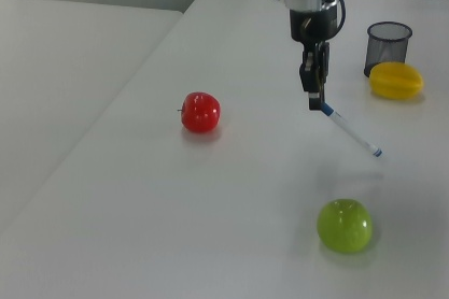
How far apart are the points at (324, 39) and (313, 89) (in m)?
0.086
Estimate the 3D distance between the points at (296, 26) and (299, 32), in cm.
1.2
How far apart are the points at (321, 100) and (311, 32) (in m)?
0.129
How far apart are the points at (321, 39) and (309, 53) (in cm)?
2.9
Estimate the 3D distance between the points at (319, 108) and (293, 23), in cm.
15.5
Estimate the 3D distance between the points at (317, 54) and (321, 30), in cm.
3.9
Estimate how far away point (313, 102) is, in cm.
111.2
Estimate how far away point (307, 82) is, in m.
1.066
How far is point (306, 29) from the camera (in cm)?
104.0
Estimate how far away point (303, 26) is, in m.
1.040
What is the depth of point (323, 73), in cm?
108.1
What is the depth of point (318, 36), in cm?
103.9
